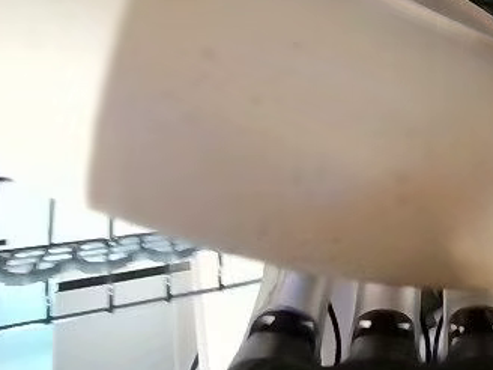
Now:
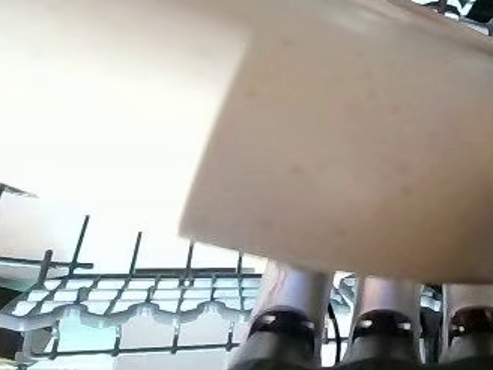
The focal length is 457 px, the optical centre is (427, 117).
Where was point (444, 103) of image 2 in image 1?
out of view
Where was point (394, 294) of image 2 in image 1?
on the gripper
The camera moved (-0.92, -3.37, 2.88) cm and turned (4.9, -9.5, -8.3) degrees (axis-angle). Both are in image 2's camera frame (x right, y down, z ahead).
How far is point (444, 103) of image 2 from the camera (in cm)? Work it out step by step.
Same point in image 1: out of view, so can't triangulate
Depth ~ 8.5 cm
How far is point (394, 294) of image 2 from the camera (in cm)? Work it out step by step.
Same point in image 1: it moves with the camera, so can't triangulate
Depth ~ 9.9 cm
